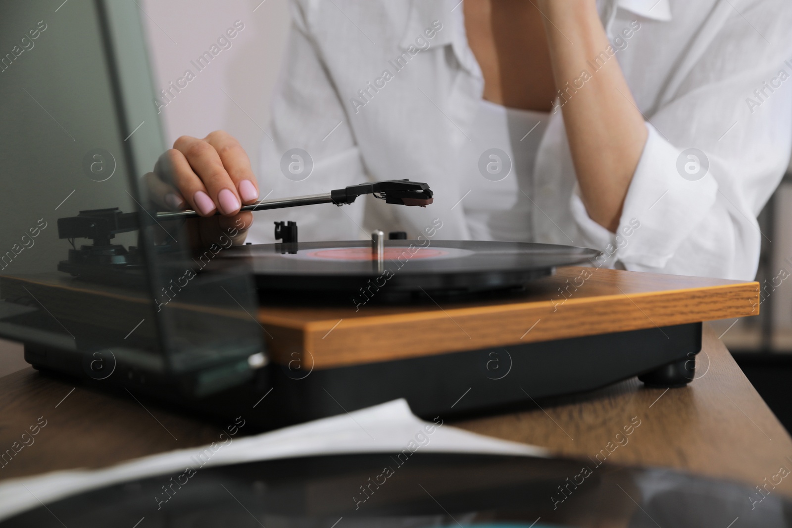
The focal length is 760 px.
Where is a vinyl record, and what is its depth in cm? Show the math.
Pixel: (405, 264)
Edges: (227, 255), (598, 255)
Span in the image = 598 - 227 = 371 px
Actual span: about 26.6 cm
Depth = focal length * actual span / span in the image = 760 * 26.6 / 371 = 54.5 cm
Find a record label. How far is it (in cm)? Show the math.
Pixel: (371, 257)
Edges: (283, 255), (473, 252)
Span in the image = sqrt((473 - 283)^2 + (255 - 252)^2) = 190 px
Actual span: about 16.6 cm
Depth = focal length * actual span / span in the image = 760 * 16.6 / 190 = 66.4 cm
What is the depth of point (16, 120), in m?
0.48
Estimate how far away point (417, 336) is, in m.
0.46
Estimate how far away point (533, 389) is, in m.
0.51
